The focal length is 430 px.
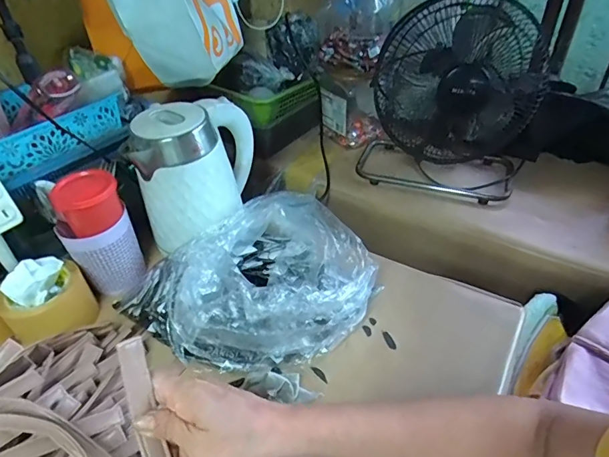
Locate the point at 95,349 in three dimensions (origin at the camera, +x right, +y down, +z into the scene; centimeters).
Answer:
(-25.2, 14.6, 52.2)

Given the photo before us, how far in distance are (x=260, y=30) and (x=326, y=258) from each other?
0.604m

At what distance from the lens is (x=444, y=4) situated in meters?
0.687

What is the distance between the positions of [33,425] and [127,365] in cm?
15.3

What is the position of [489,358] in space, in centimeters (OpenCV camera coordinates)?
(23.5, 16.5, 54.7)

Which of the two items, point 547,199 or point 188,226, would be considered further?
point 547,199

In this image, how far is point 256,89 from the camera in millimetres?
931

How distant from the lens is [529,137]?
91.8 cm

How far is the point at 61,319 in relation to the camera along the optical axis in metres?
0.568

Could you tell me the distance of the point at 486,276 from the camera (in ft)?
2.535

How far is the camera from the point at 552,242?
0.703 m

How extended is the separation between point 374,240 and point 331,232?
28.4cm

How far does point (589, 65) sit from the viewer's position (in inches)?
84.90

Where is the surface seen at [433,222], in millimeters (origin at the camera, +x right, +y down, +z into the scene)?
(229, -11, 770)

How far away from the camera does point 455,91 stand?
687mm

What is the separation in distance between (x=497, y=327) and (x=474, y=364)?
65 mm

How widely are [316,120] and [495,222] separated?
17.33 inches

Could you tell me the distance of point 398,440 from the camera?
333mm

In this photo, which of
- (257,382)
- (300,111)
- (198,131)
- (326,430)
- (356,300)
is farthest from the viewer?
(300,111)

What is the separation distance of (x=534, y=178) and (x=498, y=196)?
113mm

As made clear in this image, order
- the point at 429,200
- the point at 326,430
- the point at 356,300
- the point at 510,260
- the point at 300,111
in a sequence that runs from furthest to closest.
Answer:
the point at 300,111, the point at 429,200, the point at 510,260, the point at 356,300, the point at 326,430

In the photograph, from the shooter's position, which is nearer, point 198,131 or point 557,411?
point 557,411

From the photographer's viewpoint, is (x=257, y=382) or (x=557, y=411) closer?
(x=557, y=411)
